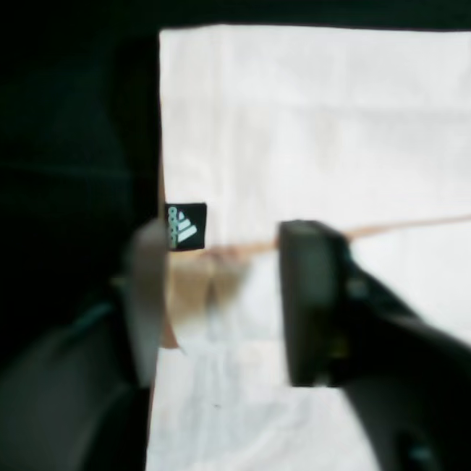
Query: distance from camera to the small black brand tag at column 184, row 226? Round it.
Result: 0.15 meters.
